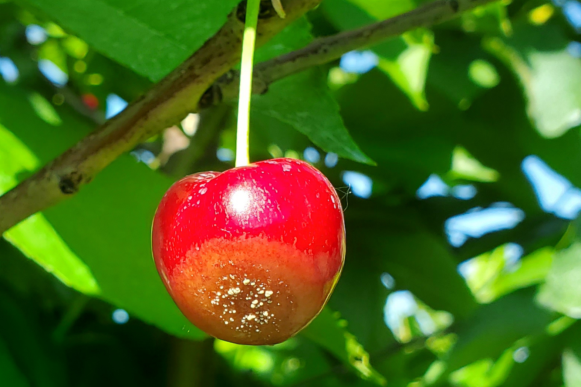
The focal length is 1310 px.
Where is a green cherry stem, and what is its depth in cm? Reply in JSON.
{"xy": [249, 59], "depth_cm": 14.6}
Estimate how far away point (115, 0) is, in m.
0.203
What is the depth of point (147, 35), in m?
0.197
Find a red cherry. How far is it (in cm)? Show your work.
Pixel: (250, 248)
Edges: (161, 277), (343, 219)
Size in pixels = √((343 - 161)² + (277 - 219)²) = 191 px
Real size ≈ 2.1 cm
Distance from the camera = focal length × real size / size in pixels = 1310 × 2.1 / 191 = 14.4 cm
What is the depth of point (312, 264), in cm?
14.6
